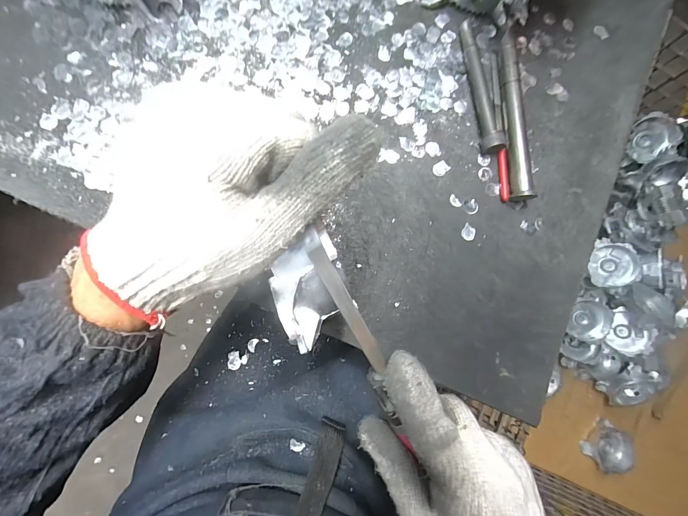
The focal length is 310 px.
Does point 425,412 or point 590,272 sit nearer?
point 425,412

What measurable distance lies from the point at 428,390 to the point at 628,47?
1.635 ft

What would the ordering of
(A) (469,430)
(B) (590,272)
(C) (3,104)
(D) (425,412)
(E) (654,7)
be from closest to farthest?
(D) (425,412) → (A) (469,430) → (C) (3,104) → (E) (654,7) → (B) (590,272)

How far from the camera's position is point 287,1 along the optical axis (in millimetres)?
333

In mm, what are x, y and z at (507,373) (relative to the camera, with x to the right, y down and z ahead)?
(166, 118, 316)

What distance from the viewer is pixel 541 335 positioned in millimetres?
325

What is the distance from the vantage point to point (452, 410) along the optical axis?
218 mm

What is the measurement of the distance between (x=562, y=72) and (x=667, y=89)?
958mm

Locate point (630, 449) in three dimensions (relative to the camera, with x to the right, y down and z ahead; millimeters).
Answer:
(903, 605, 981)

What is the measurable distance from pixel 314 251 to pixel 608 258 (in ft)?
3.78

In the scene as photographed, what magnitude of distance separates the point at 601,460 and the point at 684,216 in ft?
2.54

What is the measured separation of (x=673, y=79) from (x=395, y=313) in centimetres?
124.3

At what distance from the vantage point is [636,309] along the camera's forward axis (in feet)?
3.08

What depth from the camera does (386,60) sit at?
340mm

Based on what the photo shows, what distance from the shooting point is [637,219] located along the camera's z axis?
0.93 metres

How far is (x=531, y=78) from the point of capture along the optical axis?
36.3 centimetres

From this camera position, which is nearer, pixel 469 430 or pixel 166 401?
pixel 469 430

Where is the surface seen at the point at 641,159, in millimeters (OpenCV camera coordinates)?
(903, -300, 946)

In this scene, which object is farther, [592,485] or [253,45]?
[592,485]

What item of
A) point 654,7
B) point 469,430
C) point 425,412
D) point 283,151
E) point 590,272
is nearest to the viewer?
point 283,151

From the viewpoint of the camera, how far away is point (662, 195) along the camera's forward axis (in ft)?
2.92

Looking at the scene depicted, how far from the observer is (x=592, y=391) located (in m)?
1.01

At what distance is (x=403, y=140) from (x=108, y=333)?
0.30 metres
